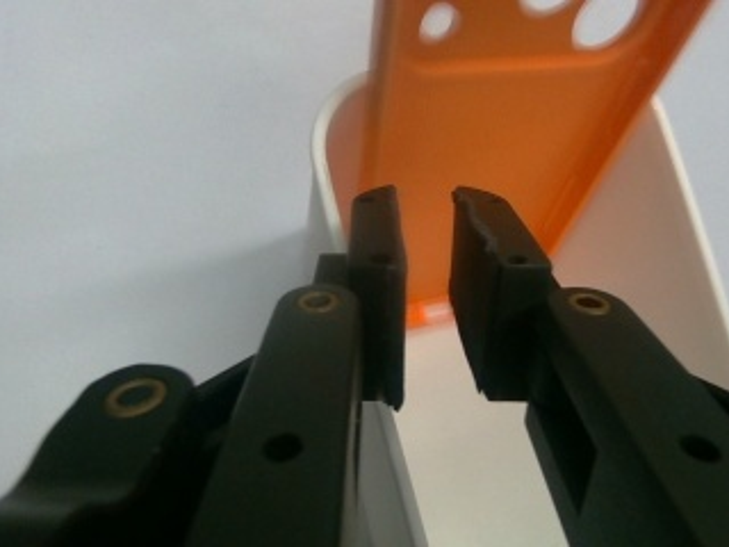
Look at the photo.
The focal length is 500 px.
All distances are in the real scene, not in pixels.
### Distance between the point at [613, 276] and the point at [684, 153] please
5.3 in.

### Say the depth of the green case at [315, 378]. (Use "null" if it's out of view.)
null

